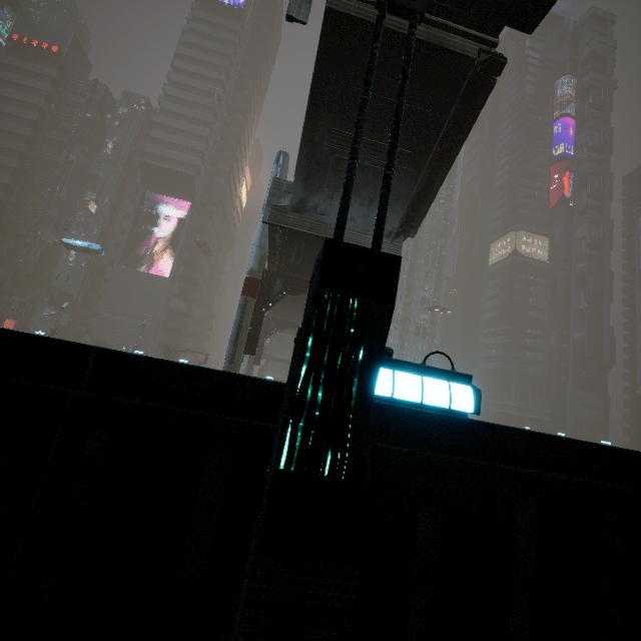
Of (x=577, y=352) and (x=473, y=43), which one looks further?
(x=577, y=352)

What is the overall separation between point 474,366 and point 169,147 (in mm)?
76675

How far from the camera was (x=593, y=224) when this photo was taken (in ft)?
228

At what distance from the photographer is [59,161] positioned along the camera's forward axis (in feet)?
177

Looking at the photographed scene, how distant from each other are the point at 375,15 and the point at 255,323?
13.5 m

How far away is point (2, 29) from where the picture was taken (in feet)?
210

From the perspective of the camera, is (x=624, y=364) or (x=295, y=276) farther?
(x=624, y=364)

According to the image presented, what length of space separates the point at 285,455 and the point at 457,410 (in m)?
1.68

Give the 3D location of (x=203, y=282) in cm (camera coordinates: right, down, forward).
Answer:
(-2344, -754, 6438)

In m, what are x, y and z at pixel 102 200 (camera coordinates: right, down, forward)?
(-38.08, -20.92, 56.03)

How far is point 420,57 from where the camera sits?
28.6ft

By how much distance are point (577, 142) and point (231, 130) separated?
7953cm

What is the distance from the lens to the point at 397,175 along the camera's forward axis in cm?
1102

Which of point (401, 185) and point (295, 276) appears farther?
point (295, 276)

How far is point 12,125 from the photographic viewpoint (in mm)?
52781

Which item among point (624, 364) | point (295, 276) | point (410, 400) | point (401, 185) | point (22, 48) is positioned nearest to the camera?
point (410, 400)

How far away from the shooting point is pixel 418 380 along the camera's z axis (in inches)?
120

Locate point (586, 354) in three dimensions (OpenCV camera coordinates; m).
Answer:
(52.14, 6.58, 62.84)

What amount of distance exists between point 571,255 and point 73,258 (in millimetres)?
96848

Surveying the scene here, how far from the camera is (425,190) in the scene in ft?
37.7

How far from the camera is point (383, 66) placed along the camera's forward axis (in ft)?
29.2

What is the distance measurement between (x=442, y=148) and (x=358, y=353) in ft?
33.8

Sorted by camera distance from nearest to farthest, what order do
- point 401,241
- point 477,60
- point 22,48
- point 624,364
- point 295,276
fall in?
point 477,60
point 401,241
point 295,276
point 22,48
point 624,364
